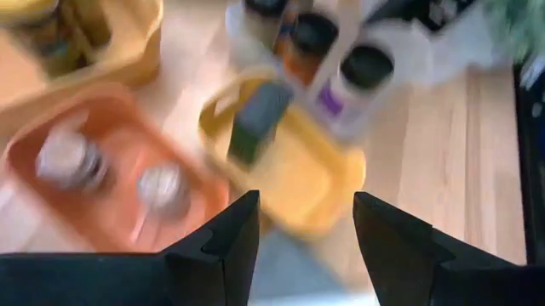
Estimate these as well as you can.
Suppose you stand behind the camera facing the same way. Which shoulder, left or right, is the black lid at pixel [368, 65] farther from? Left.
If this image were projected onto a see-through screen, is the black lid on the left or right for viewers on the projector's side? Right.
Cropping away the half of the image without the dark-lidded jar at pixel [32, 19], which half would be kept, right or left? Left.
If the photo were flipped vertically, which side would the dark-lidded jar be on, right or left? Left.
If y grows downward from the top of the photo, does the dark-lidded jar have a smaller y than the black lid? Yes.
